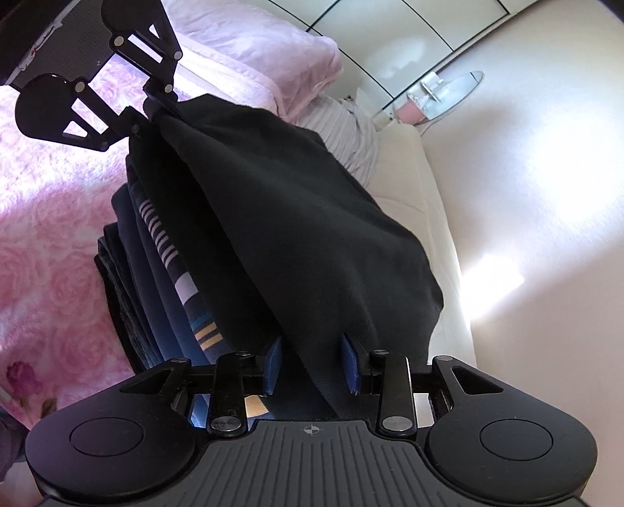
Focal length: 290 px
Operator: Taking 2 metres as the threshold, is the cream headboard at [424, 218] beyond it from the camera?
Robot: no
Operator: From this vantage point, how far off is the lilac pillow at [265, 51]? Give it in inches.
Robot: 26 inches
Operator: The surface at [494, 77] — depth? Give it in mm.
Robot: 1058 millimetres
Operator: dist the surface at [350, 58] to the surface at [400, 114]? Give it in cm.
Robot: 66 centimetres
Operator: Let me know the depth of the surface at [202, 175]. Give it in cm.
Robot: 15 centimetres
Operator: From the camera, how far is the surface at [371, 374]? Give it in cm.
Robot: 10 centimetres
